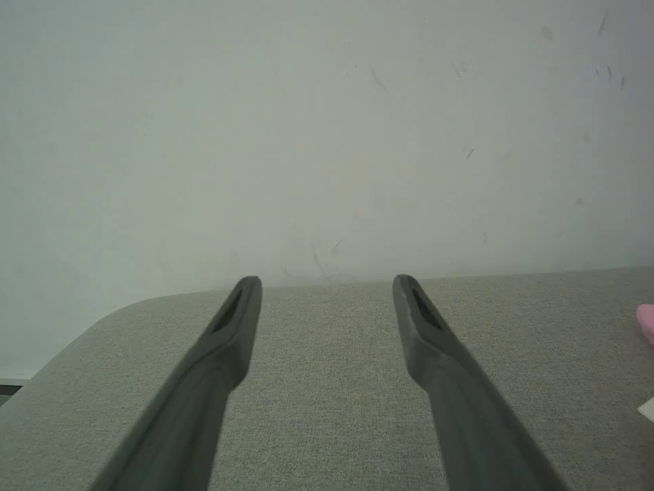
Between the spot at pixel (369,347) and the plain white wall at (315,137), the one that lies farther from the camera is the plain white wall at (315,137).
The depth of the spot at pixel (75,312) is 70 centimetres.
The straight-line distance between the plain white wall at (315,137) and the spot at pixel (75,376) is 39 centimetres.
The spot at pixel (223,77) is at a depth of 44 centimetres.
